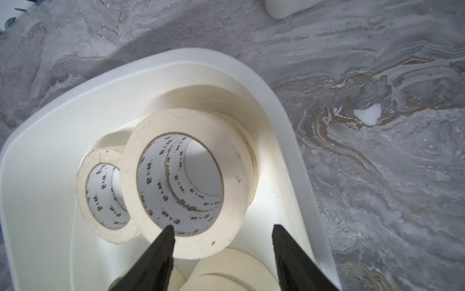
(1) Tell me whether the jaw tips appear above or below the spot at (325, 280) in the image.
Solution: above
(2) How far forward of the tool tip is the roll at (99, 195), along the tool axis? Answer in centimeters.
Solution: 11.3
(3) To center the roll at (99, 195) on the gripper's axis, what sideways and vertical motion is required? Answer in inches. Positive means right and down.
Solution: -7.1, 3.1
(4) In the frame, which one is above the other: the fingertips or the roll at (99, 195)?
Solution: the roll at (99, 195)
